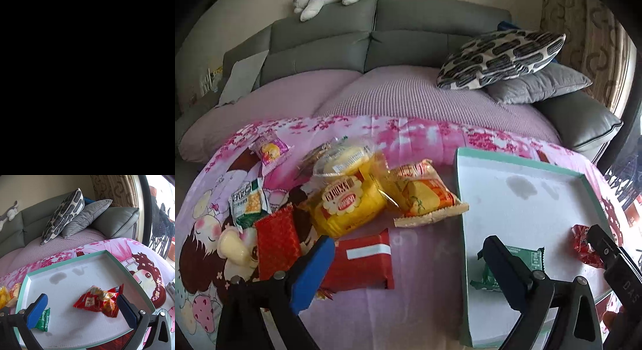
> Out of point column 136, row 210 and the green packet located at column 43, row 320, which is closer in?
The green packet located at column 43, row 320
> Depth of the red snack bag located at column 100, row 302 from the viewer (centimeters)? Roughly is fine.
Approx. 13 centimeters
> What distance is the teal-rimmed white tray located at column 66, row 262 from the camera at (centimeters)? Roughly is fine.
Approx. 25 centimeters
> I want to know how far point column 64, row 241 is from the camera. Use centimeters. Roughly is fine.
Approx. 44 centimeters
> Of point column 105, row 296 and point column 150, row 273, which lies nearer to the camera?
Point column 105, row 296
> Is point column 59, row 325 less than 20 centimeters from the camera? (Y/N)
Y
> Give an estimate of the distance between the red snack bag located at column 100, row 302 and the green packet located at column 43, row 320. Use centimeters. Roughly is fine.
Approx. 11 centimeters
